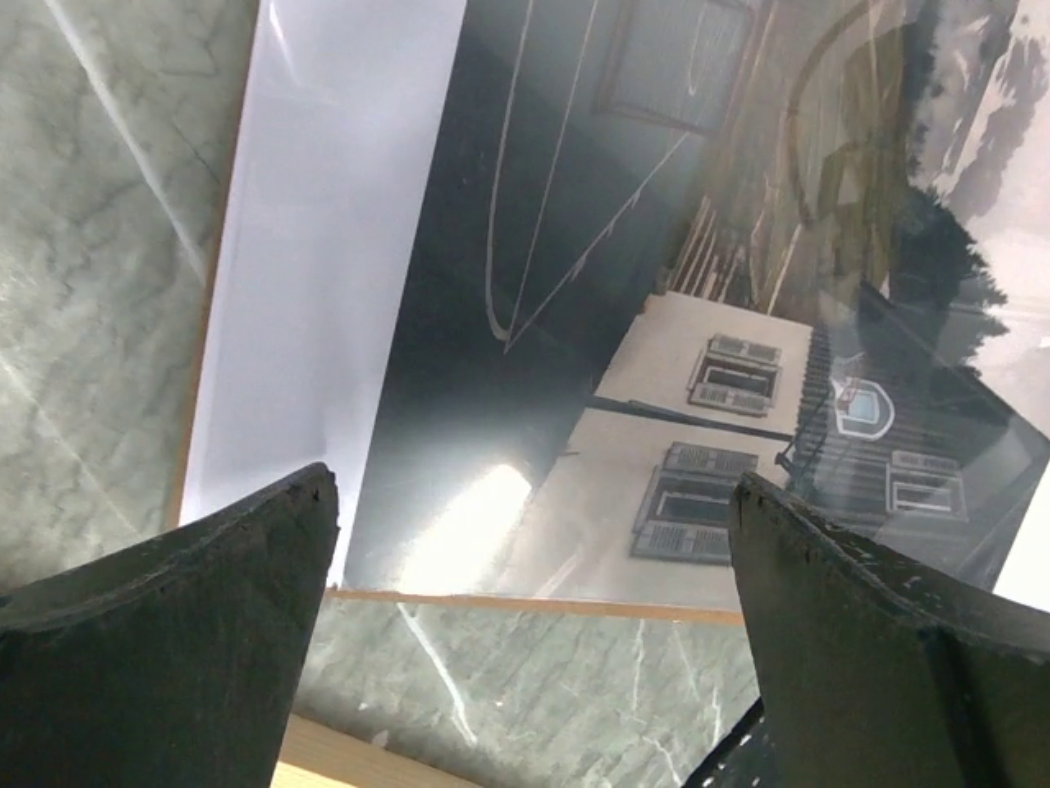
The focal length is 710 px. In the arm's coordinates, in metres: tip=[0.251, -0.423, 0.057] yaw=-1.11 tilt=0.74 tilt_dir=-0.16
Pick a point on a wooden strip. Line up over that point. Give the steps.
Wooden strip: at (328, 759)
Going straight down, the gripper lands at: (481, 437)
Gap right in the image ≈ -0.043 m
Gap up in the image ≈ -0.086 m
Image right, in the arm's axes = (cos(yaw), sin(yaw)) = (cos(-1.11), sin(-1.11)) = (0.445, -0.896)
Image up, in the arm's axes = (-sin(yaw), cos(yaw)) = (0.896, 0.445)
Move = gap right * image right + gap up * image up = -0.043 * (0.445, -0.896) + (-0.086) * (0.896, 0.445) = (-0.096, 0.000) m
Target = tip + move = (0.251, -0.423) + (-0.096, 0.000) = (0.155, -0.423) m
Length of the move = sqrt((-0.096)^2 + 0.000^2) = 0.096 m
Lined up before the move (within 0.02 m)? 0.096 >= 0.02, so no
